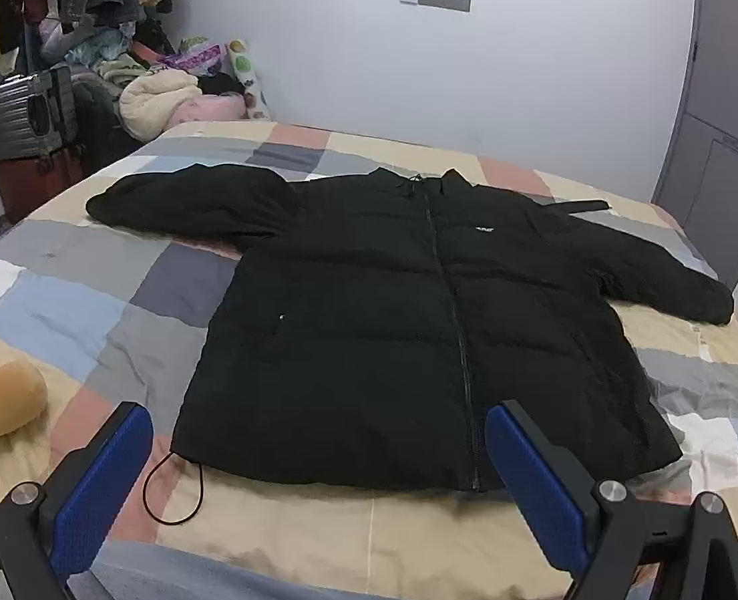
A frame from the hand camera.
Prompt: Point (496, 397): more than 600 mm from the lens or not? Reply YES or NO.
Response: NO

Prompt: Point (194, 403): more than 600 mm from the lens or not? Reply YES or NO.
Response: NO

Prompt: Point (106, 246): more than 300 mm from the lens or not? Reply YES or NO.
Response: YES

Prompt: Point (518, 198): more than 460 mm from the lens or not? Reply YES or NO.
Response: YES

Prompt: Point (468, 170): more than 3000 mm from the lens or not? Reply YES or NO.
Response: NO

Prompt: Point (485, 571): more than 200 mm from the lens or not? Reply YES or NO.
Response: YES

